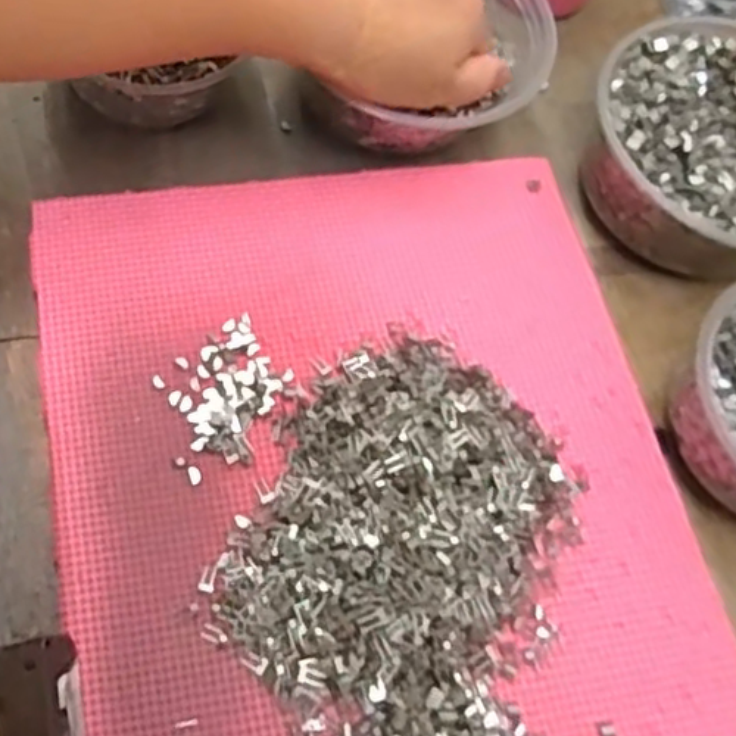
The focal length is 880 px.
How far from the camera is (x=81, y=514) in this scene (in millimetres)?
360

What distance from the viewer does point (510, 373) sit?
0.429 metres

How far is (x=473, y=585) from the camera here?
14.65 inches

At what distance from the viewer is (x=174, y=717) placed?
1.133 feet

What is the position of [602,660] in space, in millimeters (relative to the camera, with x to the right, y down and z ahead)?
(89, 114, 397)

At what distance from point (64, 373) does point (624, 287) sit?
283 mm

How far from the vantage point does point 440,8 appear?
1.291ft

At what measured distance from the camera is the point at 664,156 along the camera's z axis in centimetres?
44.5

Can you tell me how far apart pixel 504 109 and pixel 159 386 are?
209mm

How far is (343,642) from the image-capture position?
0.358 m

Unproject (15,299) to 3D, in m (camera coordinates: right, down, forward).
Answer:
(-0.166, -0.032, 0.393)

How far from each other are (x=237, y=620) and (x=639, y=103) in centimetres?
30.5

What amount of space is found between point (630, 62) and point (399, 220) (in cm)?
13.7

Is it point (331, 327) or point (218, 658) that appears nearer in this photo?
point (218, 658)

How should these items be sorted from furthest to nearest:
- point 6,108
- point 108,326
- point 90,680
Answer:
point 6,108 → point 108,326 → point 90,680

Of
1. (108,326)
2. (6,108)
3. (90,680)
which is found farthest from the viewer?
(6,108)

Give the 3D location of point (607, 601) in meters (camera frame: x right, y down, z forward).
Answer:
(0.094, 0.093, 0.407)

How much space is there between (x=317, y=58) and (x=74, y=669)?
26.6 cm

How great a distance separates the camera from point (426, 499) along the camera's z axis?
1.216 feet

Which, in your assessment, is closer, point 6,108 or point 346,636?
point 346,636

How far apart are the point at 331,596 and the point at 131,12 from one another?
0.778 ft

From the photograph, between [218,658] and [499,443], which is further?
[499,443]

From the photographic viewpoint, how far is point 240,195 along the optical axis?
0.429 meters
